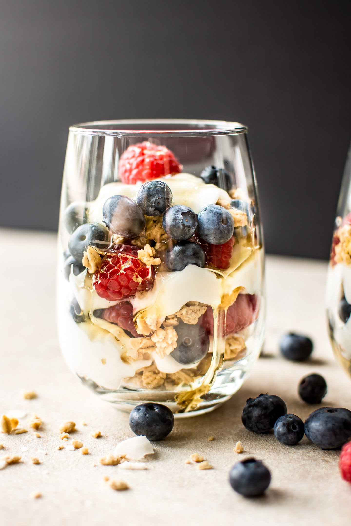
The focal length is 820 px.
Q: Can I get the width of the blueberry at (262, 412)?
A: The real-world width of the blueberry at (262, 412) is close to 18 mm.
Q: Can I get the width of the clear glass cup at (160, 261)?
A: The real-world width of the clear glass cup at (160, 261) is close to 76 mm.
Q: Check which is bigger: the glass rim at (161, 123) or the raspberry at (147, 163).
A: Regardless of how they appear in the image, the bigger of the glass rim at (161, 123) and the raspberry at (147, 163) is the glass rim.
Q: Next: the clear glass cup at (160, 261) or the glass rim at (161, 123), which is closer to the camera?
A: Measured from the camera, the closer of the clear glass cup at (160, 261) and the glass rim at (161, 123) is the clear glass cup.
